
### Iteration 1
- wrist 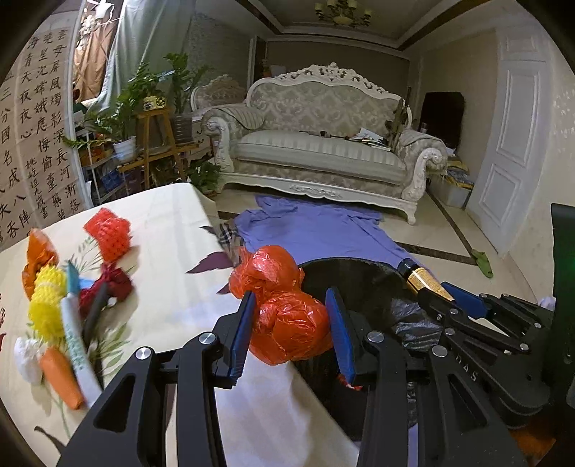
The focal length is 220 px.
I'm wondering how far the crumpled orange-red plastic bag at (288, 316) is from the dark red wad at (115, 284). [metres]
Measured in 3D, the distance from the dark red wad at (115, 284) to the crumpled orange-red plastic bag at (288, 316) is 0.165m.

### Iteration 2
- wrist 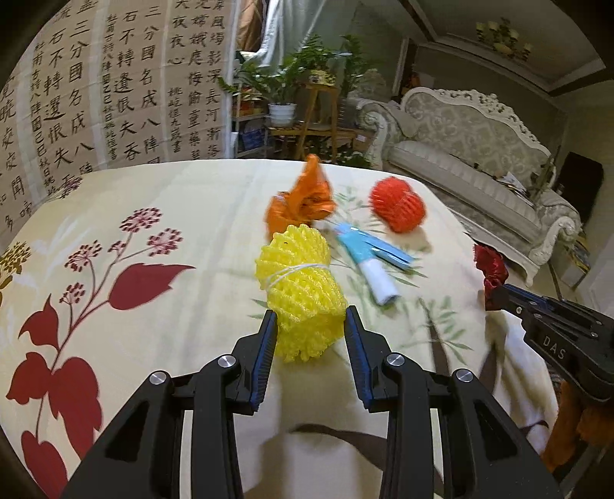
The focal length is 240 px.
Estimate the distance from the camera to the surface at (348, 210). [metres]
The distance from the camera to the surface at (348, 210) is 0.291m.
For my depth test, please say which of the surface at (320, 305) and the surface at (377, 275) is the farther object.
Of the surface at (320, 305) and the surface at (377, 275), the one sitting further away is the surface at (377, 275).
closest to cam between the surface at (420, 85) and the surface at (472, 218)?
Between the surface at (420, 85) and the surface at (472, 218), the one more in the foreground is the surface at (472, 218).

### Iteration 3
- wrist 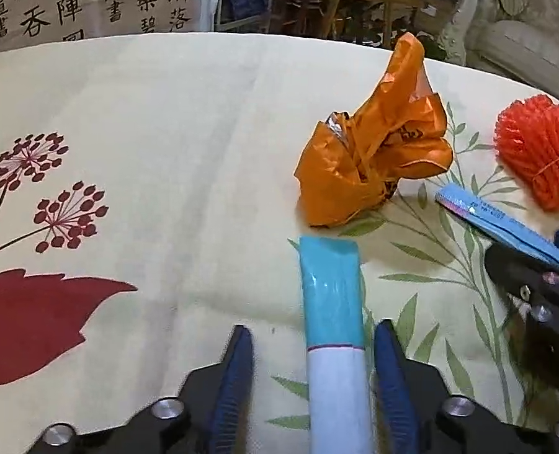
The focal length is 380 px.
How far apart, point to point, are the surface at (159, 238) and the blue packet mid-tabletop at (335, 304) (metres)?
The surface at (159, 238) and the blue packet mid-tabletop at (335, 304) sit about 0.078m from each other.
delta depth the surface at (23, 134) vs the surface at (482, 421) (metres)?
The camera's distance to the surface at (23, 134) is greater than its distance to the surface at (482, 421) by 0.137m.
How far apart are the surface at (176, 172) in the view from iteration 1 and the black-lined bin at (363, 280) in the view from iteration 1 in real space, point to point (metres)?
The Euclidean distance from the surface at (176, 172) in the view from iteration 1 to the black-lined bin at (363, 280) in the view from iteration 1 measures 1.378m.

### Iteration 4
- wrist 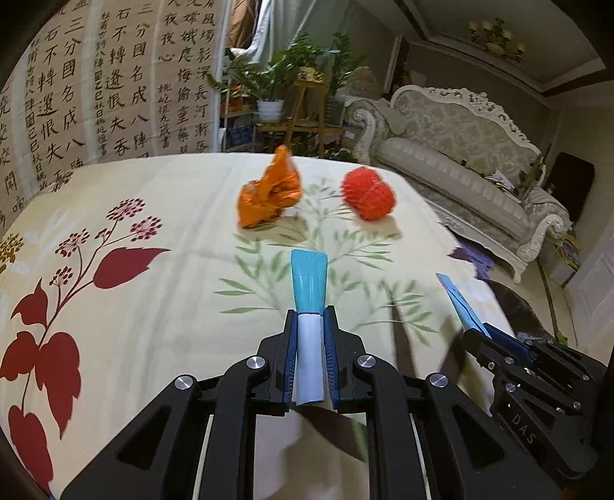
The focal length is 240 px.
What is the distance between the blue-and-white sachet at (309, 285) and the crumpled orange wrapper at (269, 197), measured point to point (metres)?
In the real scene, the blue-and-white sachet at (309, 285) and the crumpled orange wrapper at (269, 197) are separated by 0.137m, point to point.
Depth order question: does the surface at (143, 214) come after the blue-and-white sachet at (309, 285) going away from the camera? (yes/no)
Yes.
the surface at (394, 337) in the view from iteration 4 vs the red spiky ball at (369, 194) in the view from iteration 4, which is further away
As for the surface at (394, 337) in the view from iteration 4 and the red spiky ball at (369, 194) in the view from iteration 4, the farther away is the red spiky ball at (369, 194) in the view from iteration 4.
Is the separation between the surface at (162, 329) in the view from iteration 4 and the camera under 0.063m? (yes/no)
No.

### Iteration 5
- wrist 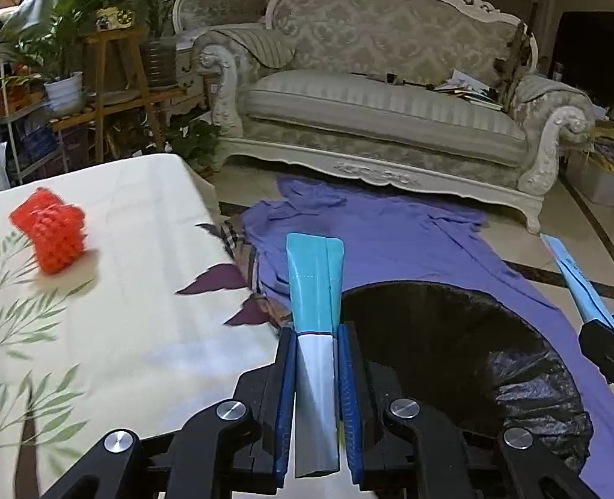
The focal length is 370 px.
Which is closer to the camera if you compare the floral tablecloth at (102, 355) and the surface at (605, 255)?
Out of the floral tablecloth at (102, 355) and the surface at (605, 255), closest to the camera is the floral tablecloth at (102, 355).

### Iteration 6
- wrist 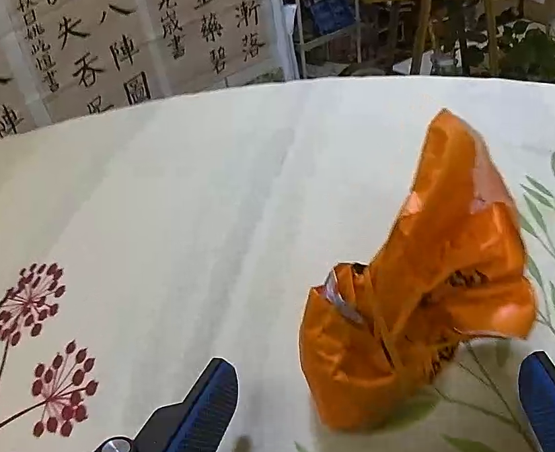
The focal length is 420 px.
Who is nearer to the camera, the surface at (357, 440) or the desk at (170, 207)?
Weighing the surface at (357, 440) against the desk at (170, 207) for camera distance, the nearer is the surface at (357, 440).
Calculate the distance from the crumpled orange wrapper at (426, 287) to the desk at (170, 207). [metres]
The estimated distance from the desk at (170, 207) to the crumpled orange wrapper at (426, 287) is 0.150m.
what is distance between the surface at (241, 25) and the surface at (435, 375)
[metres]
The direct distance between the surface at (241, 25) and the surface at (435, 375) works out to 1.009m.
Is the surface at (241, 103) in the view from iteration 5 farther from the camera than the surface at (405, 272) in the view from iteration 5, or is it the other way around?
Comparing how far the surface at (241, 103) in the view from iteration 5 and the surface at (405, 272) in the view from iteration 5 are from the camera, the farther is the surface at (241, 103) in the view from iteration 5.
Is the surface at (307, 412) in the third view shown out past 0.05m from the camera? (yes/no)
Yes.
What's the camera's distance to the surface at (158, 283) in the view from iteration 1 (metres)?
The camera's distance to the surface at (158, 283) in the view from iteration 1 comes out to 0.186m.
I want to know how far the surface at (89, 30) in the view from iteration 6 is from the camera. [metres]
Looking through the camera, the surface at (89, 30) in the view from iteration 6 is about 0.753m away.
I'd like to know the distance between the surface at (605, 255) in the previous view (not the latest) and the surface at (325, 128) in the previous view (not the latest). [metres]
The distance separating the surface at (605, 255) in the previous view (not the latest) and the surface at (325, 128) in the previous view (not the latest) is roughly 1.548m.
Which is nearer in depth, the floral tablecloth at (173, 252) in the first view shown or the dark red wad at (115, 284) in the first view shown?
When the floral tablecloth at (173, 252) in the first view shown and the dark red wad at (115, 284) in the first view shown are compared by distance to the camera, the closer is the dark red wad.
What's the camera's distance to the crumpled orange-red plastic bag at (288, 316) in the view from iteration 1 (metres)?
The crumpled orange-red plastic bag at (288, 316) in the view from iteration 1 appears at a camera distance of 0.108m.
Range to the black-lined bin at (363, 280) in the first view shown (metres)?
Relative to the camera, the black-lined bin at (363, 280) in the first view shown sits at a depth of 0.344m.
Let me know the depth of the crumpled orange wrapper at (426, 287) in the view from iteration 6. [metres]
Measured from the camera, the crumpled orange wrapper at (426, 287) in the view from iteration 6 is 0.099m away.
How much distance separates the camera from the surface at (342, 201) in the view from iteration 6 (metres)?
The z-distance from the camera to the surface at (342, 201) in the view from iteration 6 is 0.187m.
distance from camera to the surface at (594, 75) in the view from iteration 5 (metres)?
The surface at (594, 75) in the view from iteration 5 lies at roughly 2.183m from the camera.
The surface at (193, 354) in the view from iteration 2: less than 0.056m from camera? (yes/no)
No.
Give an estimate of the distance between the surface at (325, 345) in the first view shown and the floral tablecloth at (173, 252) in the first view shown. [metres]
A string stretched from the surface at (325, 345) in the first view shown to the floral tablecloth at (173, 252) in the first view shown would measure 0.194m.
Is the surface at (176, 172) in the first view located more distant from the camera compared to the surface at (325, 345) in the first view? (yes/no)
Yes.
